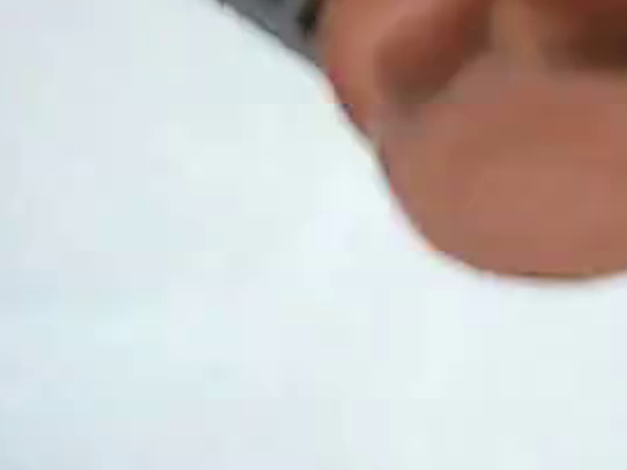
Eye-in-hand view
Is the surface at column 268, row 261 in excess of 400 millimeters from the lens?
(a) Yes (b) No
b
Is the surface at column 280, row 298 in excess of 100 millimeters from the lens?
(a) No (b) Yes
b
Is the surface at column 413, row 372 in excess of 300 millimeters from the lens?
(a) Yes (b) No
b
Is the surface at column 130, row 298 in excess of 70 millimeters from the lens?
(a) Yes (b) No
a
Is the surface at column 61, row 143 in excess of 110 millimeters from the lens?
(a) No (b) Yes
b
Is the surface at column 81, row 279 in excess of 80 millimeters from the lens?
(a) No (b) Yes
b
